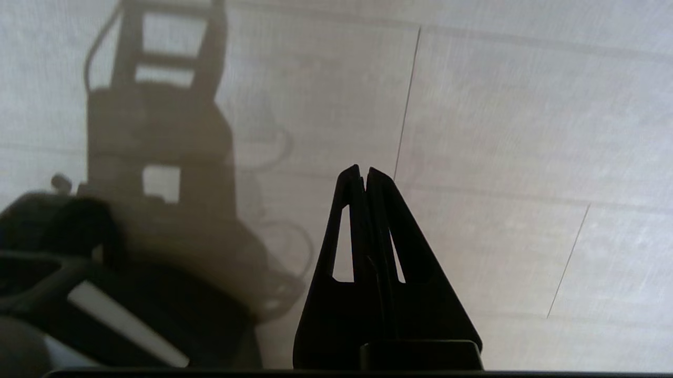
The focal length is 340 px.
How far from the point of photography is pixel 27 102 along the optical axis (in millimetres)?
415

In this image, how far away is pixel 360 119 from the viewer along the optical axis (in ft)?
1.385

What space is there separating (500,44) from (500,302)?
35.9 cm

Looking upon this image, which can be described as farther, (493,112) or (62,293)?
(493,112)

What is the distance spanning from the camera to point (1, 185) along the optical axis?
448 mm

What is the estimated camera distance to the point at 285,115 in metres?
0.421

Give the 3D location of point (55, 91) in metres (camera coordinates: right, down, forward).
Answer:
(-0.347, -0.122, 0.410)

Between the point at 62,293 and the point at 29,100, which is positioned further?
the point at 29,100

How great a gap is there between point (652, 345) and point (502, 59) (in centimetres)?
51.9

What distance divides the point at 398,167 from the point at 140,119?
1.093ft

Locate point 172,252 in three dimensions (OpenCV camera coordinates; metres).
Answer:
(-0.237, 0.089, 0.481)

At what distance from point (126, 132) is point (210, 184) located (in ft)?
0.396

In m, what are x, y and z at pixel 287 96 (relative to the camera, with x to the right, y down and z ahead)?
(-0.061, -0.115, 0.413)

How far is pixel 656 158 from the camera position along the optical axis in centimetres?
43.7

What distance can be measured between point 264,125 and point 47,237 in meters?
0.325

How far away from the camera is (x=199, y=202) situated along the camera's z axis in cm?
45.8

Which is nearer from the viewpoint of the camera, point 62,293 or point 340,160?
point 62,293

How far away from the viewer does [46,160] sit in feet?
1.437

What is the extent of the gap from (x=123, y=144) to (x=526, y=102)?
0.510m

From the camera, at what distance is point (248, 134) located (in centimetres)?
42.9

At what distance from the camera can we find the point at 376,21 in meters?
0.386
